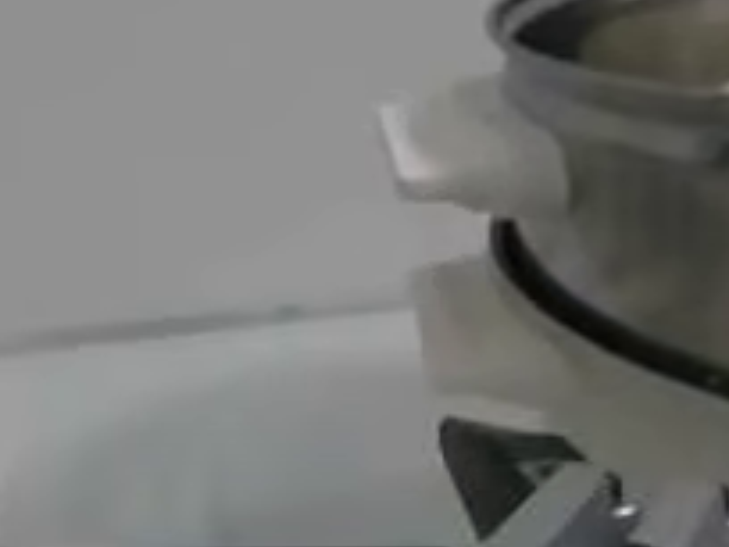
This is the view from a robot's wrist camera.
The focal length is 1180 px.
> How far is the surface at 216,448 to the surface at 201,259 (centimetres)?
15.0
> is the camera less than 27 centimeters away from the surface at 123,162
No
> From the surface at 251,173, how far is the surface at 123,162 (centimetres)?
7.5
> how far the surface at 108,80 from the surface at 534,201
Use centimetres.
38.2
